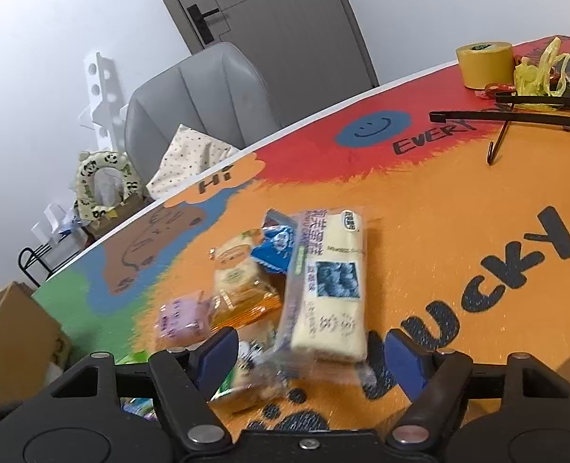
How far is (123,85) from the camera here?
1.644m

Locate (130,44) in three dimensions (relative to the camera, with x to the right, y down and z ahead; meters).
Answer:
(-0.834, -0.996, 1.536)

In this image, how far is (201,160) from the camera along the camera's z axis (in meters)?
0.987

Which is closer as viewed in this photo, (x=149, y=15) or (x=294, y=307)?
(x=294, y=307)

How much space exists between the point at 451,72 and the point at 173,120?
2.691ft

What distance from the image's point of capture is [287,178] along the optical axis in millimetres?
390

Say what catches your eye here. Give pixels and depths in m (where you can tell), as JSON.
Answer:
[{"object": "black wire rack", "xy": [533, 117]}, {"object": "yellow tape roll", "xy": [484, 58], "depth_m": 0.343}, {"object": "long white cake pack", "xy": [330, 285], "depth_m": 0.201}]

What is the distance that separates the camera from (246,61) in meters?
0.904

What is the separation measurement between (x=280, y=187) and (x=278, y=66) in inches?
64.04

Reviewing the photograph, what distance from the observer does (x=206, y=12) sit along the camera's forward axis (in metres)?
1.535

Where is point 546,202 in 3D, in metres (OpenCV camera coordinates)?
(0.191, -0.024, 0.204)

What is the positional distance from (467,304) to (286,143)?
351 millimetres

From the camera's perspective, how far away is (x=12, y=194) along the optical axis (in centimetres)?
176.6

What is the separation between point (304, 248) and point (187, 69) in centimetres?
97.2

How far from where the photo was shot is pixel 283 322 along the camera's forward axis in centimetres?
19.2

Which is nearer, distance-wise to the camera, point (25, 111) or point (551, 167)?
point (551, 167)

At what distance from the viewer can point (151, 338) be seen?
280mm

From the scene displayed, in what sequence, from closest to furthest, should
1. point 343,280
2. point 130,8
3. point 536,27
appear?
point 343,280 < point 536,27 < point 130,8
